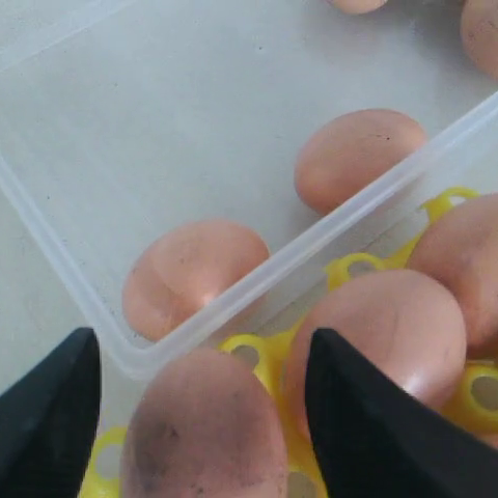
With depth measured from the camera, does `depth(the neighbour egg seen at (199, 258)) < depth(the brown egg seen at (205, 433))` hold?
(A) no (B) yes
(A)
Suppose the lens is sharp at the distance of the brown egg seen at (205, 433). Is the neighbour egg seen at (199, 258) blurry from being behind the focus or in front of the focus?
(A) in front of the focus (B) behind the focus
(B)
